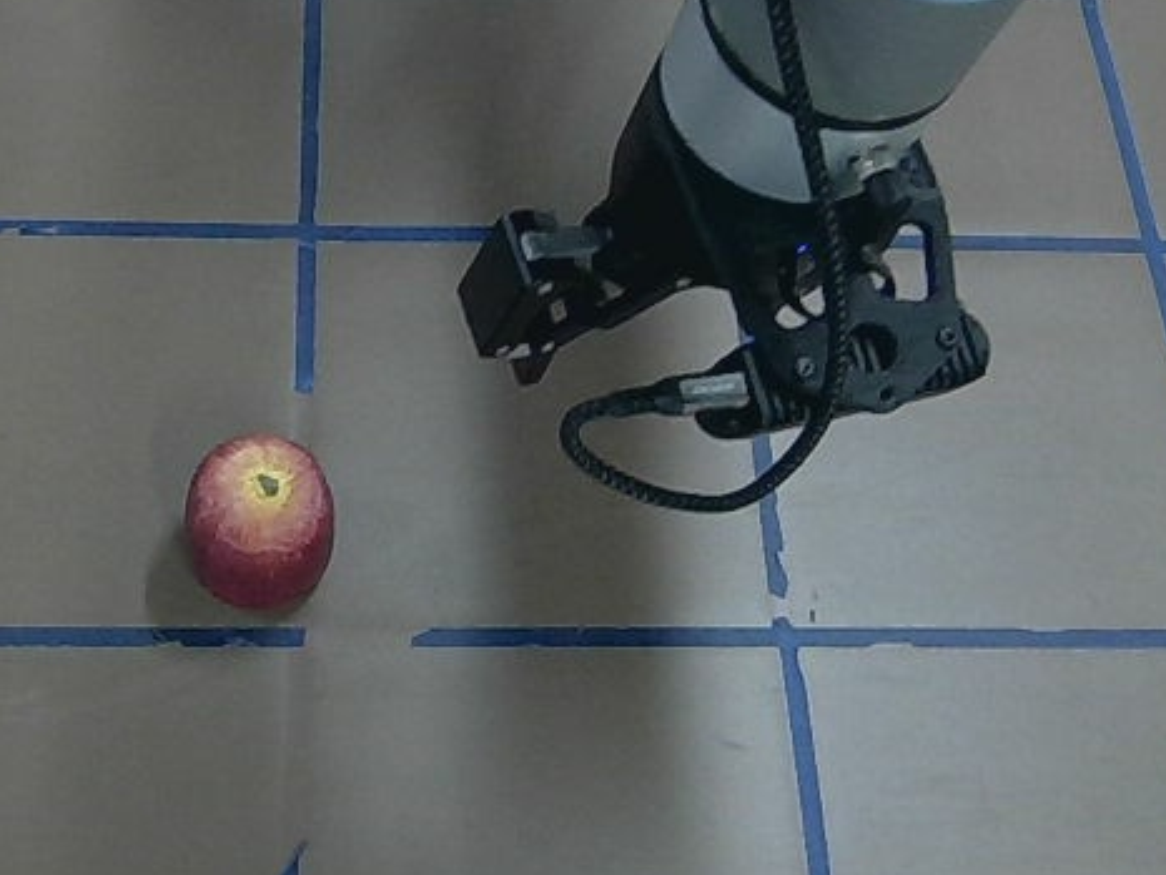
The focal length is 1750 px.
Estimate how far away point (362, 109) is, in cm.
101.1
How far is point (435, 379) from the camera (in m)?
0.934
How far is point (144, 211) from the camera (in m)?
0.976
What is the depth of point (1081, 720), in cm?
85.3
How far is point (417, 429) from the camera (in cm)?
91.1
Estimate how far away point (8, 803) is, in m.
0.805
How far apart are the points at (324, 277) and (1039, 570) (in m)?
0.405
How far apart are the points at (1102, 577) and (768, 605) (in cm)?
17.7
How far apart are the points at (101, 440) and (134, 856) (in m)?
0.218
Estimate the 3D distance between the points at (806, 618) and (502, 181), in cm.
30.1
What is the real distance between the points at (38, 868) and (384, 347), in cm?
32.0
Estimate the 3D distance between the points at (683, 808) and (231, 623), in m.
0.234
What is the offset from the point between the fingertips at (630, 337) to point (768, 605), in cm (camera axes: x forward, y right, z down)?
21.2, 9.2, 12.9
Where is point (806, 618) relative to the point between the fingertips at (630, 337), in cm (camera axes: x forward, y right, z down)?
21.2, 11.1, 13.5
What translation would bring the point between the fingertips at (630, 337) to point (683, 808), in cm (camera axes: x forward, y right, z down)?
16.3, 4.2, 21.8
